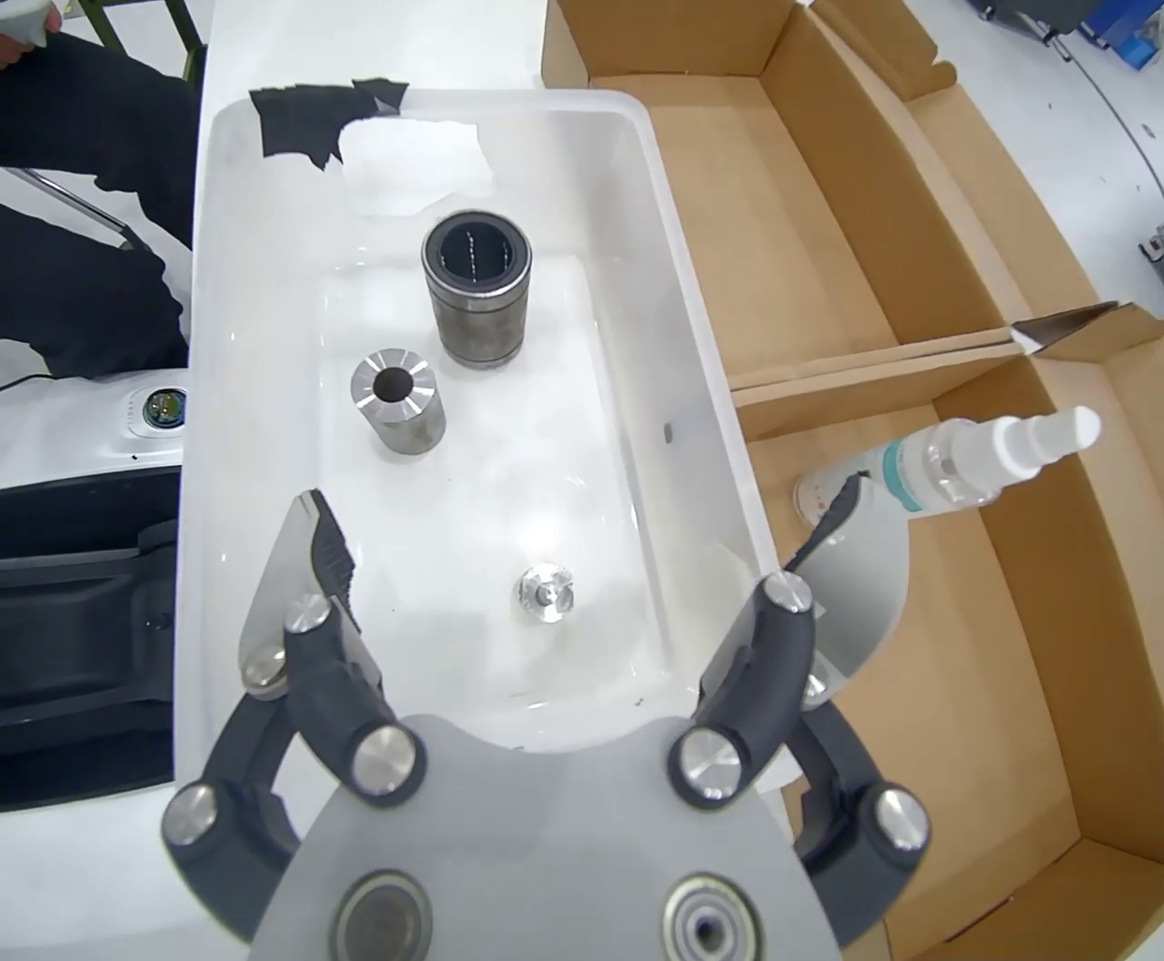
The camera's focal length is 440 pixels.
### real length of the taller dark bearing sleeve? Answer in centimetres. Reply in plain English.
In the real world, the longest dimension of the taller dark bearing sleeve is about 7.9 cm.

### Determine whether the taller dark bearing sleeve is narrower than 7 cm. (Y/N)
Y

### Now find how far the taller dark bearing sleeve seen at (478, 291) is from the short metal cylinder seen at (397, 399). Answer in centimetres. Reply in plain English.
The Euclidean distance from the short metal cylinder to the taller dark bearing sleeve measures 6.5 cm.

